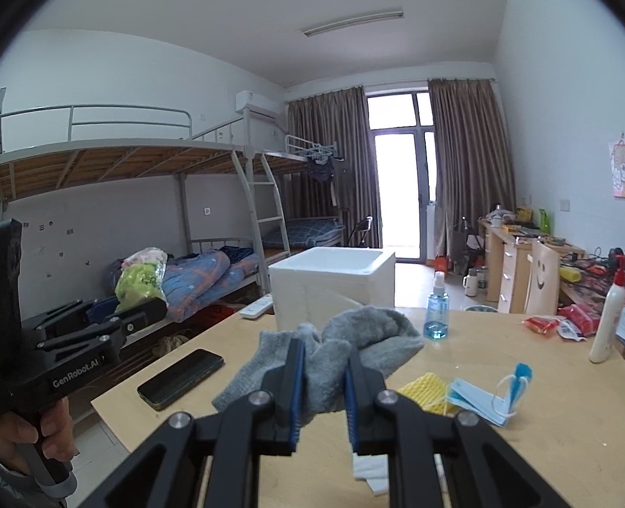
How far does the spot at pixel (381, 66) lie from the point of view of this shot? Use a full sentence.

The range from the camera to the spot at pixel (381, 66) is 3.18 m.

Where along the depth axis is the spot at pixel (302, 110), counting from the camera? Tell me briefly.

The spot at pixel (302, 110) sits 3.89 m from the camera.

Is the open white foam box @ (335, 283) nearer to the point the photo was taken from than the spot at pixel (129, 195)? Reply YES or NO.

YES.

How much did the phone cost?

Can't tell from the photo.

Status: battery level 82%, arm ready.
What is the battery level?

82%

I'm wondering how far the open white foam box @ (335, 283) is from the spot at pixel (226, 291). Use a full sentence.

The distance separating the spot at pixel (226, 291) and the open white foam box @ (335, 283) is roughly 1.54 m.

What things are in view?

A gripper with a grey cloth, a white box, a black phone, a spray bottle, face masks, a yellow cloth, tables, bunk beds, curtains and an air conditioner are in view.

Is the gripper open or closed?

Partly open, around grey cloth.

